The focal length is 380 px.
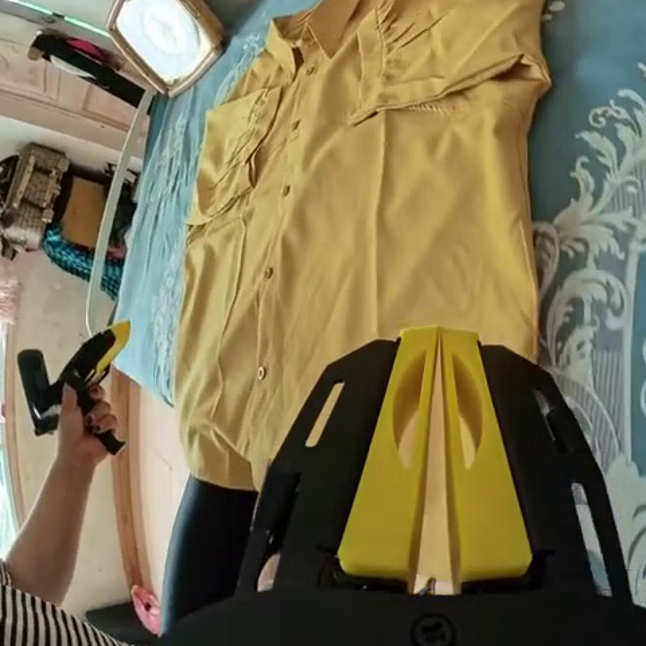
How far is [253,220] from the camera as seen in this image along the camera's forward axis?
526 millimetres

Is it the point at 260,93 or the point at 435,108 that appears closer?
the point at 435,108

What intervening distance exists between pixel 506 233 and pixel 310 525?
0.729ft

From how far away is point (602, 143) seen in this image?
194mm

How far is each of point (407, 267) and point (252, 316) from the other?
23.2cm

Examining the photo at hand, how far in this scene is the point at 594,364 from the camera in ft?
0.60

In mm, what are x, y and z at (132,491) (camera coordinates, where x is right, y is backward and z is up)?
(-1783, -3066, -1423)

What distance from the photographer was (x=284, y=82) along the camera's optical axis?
1.817 ft

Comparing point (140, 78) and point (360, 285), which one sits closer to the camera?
point (360, 285)

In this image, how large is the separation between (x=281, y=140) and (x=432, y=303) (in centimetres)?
36.6

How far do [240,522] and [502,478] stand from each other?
1.578 feet

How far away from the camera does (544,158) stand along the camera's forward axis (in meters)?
0.23

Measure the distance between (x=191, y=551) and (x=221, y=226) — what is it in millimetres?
469

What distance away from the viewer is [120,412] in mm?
3004

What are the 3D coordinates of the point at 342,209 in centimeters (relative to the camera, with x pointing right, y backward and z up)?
(1.6, -37.7, 11.4)

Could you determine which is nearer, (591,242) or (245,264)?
(591,242)

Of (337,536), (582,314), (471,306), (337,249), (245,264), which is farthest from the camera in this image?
(245,264)

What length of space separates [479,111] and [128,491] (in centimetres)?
375.8

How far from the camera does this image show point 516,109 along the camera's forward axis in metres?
0.23

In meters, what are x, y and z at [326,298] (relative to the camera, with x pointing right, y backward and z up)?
(0.003, -0.377, 0.025)

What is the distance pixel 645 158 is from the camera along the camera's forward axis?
6.70 inches

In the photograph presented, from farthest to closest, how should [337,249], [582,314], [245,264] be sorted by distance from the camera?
[245,264] > [337,249] > [582,314]

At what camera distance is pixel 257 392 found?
44.2cm
